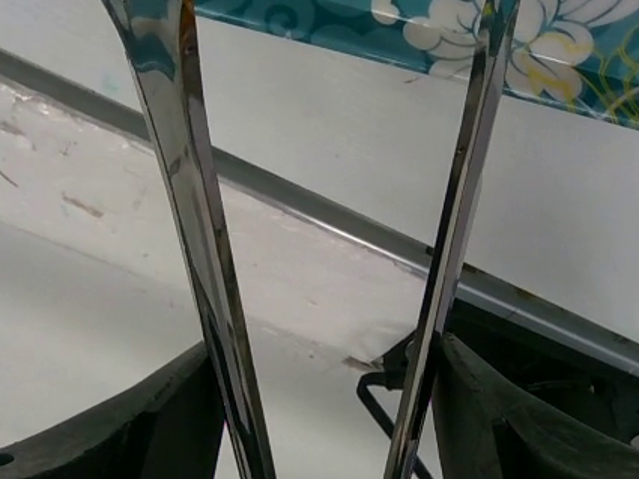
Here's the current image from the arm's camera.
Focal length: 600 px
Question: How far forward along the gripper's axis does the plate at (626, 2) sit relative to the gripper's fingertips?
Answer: 8.7 cm

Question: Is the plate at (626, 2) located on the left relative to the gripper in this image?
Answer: no

